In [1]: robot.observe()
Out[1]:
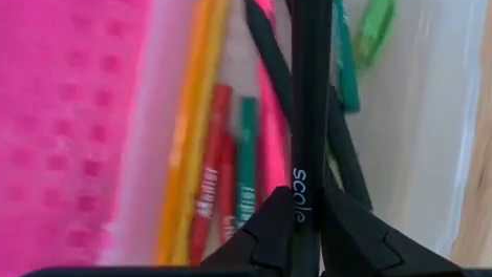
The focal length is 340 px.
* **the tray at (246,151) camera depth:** 15 centimetres
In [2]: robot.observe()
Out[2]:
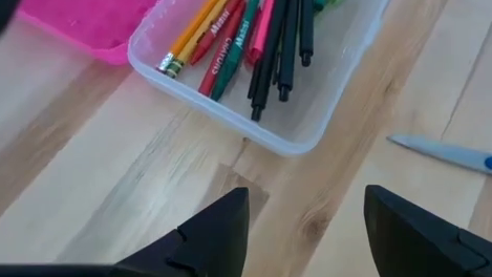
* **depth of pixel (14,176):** 22 centimetres
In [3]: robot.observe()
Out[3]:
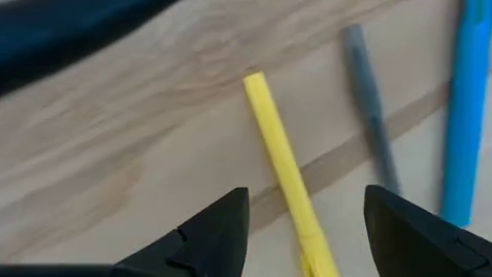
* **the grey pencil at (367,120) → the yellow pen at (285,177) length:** 5 centimetres
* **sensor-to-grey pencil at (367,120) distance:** 16 centimetres
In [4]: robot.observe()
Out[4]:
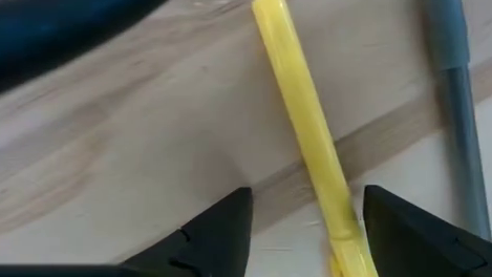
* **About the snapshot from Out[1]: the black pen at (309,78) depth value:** 8 centimetres
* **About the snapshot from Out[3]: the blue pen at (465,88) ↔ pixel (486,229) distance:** 8 centimetres
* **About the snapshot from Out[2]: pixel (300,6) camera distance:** 26 centimetres
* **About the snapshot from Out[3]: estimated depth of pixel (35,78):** 14 centimetres
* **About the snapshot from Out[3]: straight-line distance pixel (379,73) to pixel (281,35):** 5 centimetres
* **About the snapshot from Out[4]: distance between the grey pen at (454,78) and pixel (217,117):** 7 centimetres
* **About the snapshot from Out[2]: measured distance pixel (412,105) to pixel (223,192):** 16 centimetres
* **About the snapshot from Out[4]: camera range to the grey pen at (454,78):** 10 centimetres
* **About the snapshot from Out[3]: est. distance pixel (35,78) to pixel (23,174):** 4 centimetres
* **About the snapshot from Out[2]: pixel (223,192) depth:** 23 centimetres
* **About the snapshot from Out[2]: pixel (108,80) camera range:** 25 centimetres
